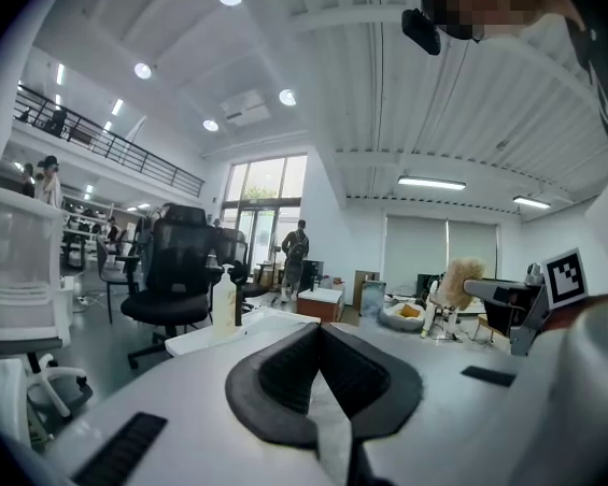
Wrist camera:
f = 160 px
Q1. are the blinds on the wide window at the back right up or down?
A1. they're pulled down.

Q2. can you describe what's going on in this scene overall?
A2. it's a bright, open workspace with white walls, a high ceiling and a railed upper level. there are desks, chairs and assorted items around, with a few people in the background. a black gripper is in the foreground over a pale surface.

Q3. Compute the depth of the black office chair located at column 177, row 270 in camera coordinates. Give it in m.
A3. 1.11

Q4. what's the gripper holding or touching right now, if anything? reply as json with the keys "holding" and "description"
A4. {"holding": true, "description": "a flat, pale grey piece between the black jaws"}

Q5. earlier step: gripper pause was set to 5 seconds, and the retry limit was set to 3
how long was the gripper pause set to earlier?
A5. 5 seconds

